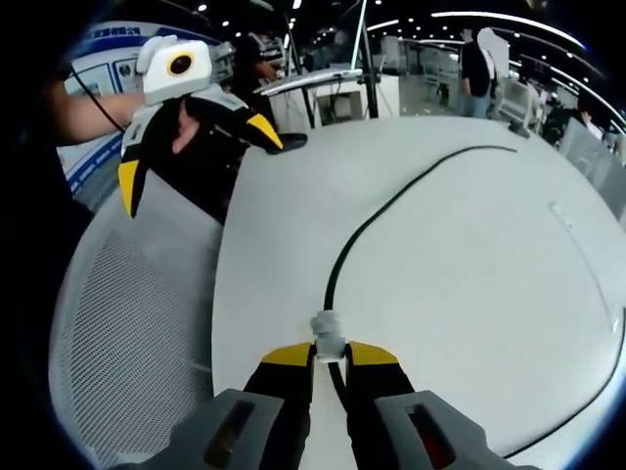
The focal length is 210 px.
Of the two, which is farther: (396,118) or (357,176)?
(396,118)

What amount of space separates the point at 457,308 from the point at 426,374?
0.07 meters

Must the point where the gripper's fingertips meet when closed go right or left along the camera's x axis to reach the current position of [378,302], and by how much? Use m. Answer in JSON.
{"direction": "right", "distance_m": 0.048}

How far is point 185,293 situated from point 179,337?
6.1cm

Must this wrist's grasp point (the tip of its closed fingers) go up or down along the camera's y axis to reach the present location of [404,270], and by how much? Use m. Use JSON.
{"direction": "up", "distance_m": 0.034}

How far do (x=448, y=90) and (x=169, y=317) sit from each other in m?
4.40

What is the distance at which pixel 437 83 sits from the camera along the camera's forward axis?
2.72m

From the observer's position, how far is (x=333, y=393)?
137mm

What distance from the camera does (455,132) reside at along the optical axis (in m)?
0.41

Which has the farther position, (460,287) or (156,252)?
(156,252)

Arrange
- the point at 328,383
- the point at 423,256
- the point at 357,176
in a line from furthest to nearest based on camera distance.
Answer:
the point at 357,176 > the point at 423,256 > the point at 328,383

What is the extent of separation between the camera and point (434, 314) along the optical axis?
16.3 cm

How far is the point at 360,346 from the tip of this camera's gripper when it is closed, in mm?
30

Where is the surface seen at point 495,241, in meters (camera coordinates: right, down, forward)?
(0.220, -0.003, 0.195)

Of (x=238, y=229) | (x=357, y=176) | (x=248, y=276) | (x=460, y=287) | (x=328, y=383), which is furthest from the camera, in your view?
(x=357, y=176)

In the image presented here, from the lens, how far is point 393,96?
1474 mm

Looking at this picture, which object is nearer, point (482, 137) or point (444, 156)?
point (444, 156)

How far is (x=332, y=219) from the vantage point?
0.26 metres

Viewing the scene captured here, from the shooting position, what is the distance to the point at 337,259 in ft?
0.71

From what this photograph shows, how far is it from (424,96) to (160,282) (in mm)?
4689

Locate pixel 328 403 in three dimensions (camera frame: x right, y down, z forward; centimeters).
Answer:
(0.5, 13.0, 13.1)

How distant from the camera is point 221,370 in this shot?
158 mm

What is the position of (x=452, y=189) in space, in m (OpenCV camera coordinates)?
(0.200, -0.083, 0.266)

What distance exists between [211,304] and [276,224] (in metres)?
0.14

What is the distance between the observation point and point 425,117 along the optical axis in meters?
0.48

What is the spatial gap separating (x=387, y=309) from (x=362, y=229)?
0.10 meters

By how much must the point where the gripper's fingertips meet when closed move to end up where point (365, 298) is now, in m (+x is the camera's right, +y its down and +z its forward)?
(0.037, -0.010, 0.063)
